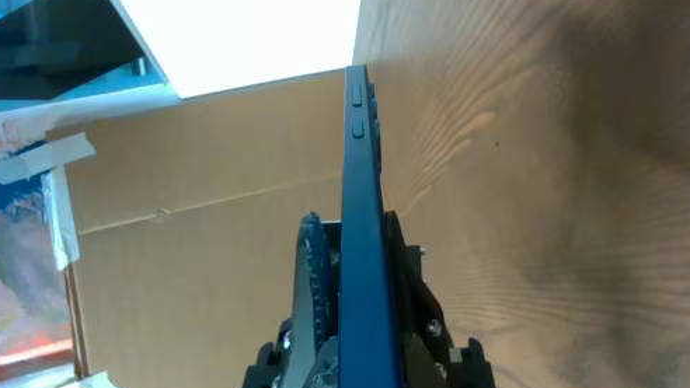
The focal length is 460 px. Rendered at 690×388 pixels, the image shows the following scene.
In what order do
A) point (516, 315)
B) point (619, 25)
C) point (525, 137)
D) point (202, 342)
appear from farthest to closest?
point (202, 342) → point (516, 315) → point (525, 137) → point (619, 25)

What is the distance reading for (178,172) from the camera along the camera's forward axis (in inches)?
33.24

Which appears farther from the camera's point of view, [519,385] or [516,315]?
[519,385]

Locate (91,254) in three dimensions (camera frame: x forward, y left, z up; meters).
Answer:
(0.799, 0.439, -0.105)

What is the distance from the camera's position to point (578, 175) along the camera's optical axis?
11.20 inches

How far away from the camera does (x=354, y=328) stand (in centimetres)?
7.5

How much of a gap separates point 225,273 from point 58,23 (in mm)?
465

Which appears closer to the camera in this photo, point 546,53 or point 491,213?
point 546,53

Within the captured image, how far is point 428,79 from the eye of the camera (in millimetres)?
511

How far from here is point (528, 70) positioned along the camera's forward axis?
0.317m

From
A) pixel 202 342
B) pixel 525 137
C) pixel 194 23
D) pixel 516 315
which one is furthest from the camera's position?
pixel 202 342

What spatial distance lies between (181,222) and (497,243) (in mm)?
588

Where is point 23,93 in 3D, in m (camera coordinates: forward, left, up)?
(0.842, 0.579, 0.181)

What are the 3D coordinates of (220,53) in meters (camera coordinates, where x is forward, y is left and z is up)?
(0.793, 0.211, 0.239)

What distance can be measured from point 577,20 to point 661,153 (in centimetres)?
9.2

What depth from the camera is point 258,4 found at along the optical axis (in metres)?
0.698

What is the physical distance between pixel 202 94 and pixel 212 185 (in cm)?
18.3

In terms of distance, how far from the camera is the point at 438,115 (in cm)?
50.4

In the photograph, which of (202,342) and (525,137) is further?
(202,342)

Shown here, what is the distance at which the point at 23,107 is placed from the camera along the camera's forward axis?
2.828 feet

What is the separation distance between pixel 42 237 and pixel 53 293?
0.335 ft

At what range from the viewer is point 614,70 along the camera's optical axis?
0.779 ft

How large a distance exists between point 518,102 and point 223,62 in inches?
24.04
